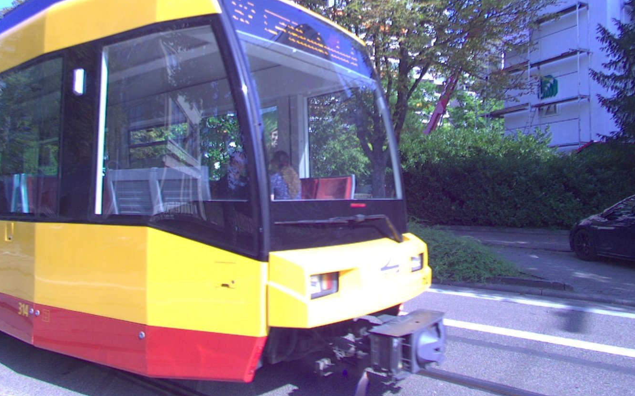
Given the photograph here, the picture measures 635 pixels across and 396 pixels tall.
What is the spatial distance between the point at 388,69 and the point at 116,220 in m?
2.66

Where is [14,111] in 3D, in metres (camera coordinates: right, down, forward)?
(-4.76, -1.32, 7.45)

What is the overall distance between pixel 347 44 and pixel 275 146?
24.4 inches

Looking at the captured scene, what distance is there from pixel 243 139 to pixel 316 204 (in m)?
0.60

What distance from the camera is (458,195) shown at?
3.49 meters

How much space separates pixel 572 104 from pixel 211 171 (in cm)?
2308

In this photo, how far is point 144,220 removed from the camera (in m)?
3.72

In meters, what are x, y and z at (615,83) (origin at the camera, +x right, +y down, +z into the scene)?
(8.14, -3.03, 12.96)

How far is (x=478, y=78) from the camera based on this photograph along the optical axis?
3.85 metres

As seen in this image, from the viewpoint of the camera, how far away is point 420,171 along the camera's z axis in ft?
13.7

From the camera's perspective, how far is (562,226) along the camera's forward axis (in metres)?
13.7

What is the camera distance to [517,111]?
24163 mm

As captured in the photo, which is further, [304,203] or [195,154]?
[195,154]

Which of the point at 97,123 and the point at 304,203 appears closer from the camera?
the point at 304,203

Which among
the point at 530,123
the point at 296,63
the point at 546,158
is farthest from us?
the point at 530,123

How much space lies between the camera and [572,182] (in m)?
13.4

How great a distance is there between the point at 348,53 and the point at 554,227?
1338 centimetres

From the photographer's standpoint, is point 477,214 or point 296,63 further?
point 477,214

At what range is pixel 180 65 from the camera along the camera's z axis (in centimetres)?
278

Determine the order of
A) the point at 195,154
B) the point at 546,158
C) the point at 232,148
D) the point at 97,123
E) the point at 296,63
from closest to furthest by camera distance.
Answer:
1. the point at 296,63
2. the point at 232,148
3. the point at 195,154
4. the point at 97,123
5. the point at 546,158

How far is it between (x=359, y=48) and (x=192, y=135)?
1.15 m

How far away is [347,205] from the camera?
90.9 inches

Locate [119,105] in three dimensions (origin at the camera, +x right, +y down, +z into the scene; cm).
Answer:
(-290, -132, 697)
